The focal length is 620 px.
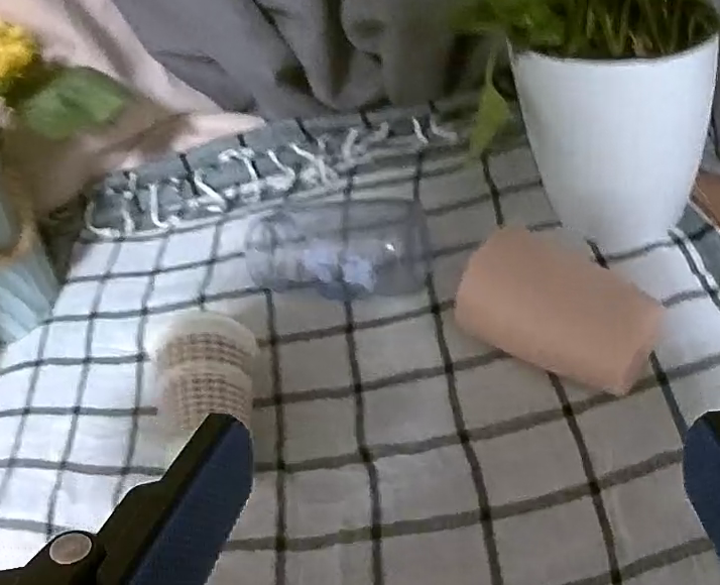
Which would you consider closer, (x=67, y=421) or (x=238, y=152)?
(x=67, y=421)

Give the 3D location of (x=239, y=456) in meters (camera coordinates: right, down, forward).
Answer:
(-0.023, 0.030, 0.110)

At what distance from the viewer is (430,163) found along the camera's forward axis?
0.55m

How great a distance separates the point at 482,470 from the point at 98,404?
0.30 metres

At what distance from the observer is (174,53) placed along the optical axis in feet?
1.91

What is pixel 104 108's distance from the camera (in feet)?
1.62

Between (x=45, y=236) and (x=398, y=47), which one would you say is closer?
(x=398, y=47)

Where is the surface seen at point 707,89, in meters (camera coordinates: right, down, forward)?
(0.216, -0.128, 0.331)

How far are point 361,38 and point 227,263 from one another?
0.742 feet

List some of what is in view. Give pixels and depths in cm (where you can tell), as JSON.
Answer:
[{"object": "clear glass", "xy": [338, 248]}, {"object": "white potted plant", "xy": [615, 132], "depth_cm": 34.4}, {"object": "pink cup", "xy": [553, 312], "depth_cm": 33.0}]

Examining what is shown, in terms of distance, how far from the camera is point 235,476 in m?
0.11

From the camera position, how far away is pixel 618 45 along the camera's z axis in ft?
1.12

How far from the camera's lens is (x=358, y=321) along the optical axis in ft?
1.47

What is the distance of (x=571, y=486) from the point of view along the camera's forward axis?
0.31m

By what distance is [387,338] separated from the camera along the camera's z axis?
1.398ft

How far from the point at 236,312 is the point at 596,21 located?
33.7cm

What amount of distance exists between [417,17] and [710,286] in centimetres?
30.3

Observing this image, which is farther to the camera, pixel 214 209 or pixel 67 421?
pixel 214 209
